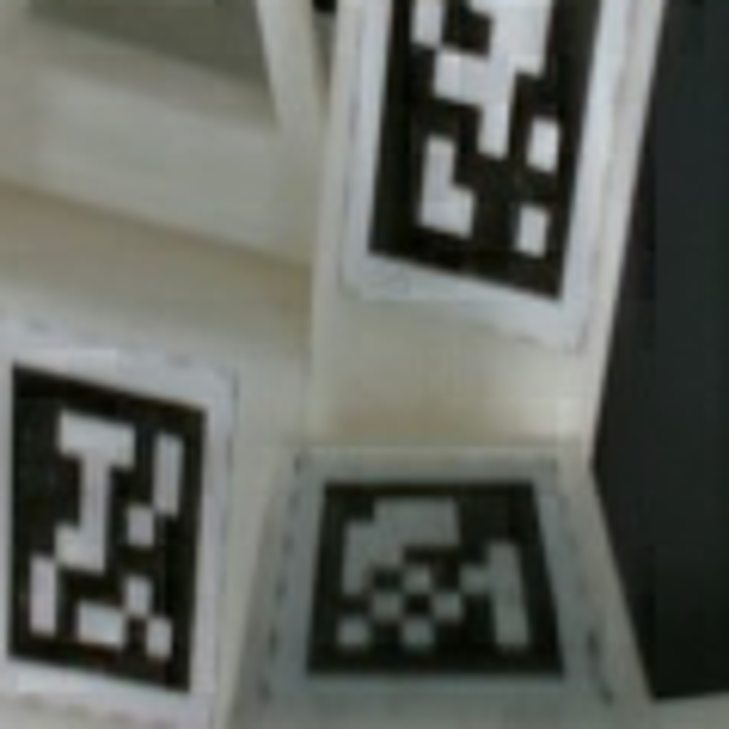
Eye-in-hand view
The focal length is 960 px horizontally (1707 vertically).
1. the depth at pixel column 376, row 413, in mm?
101 mm.
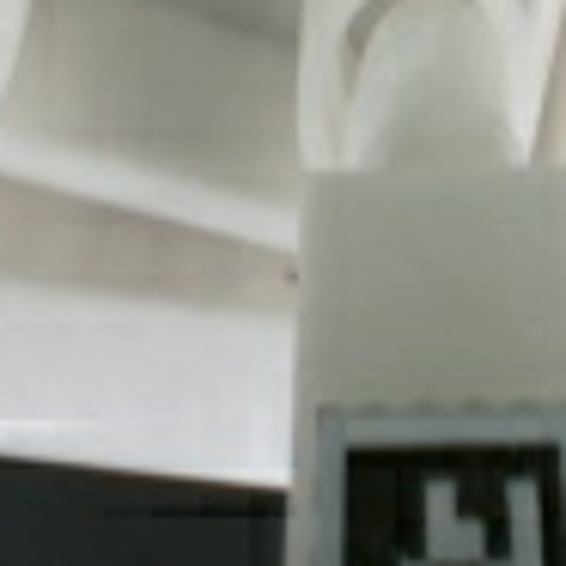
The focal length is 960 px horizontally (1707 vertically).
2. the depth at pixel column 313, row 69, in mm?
110 mm.
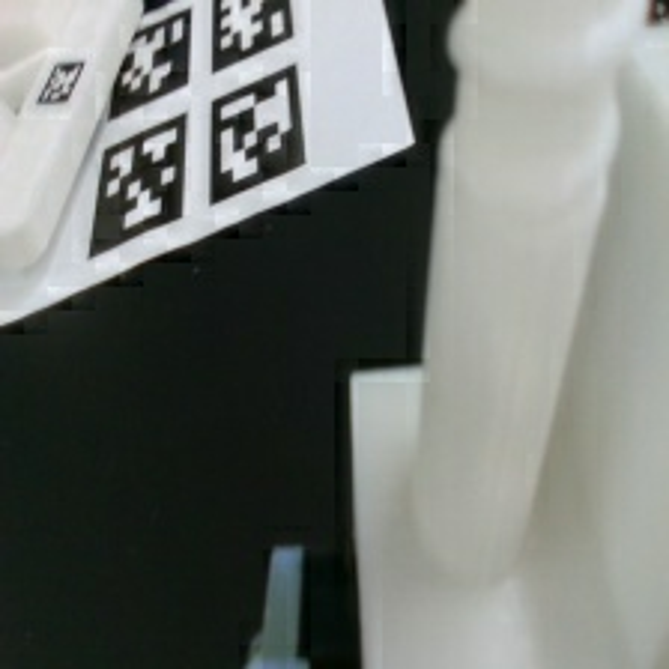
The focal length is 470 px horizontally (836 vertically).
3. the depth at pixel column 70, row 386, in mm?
202 mm.
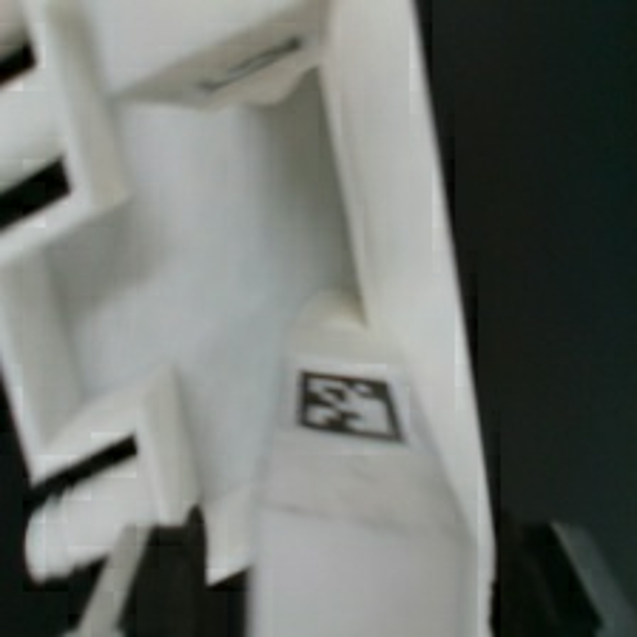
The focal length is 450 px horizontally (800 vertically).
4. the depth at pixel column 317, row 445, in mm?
80 mm.
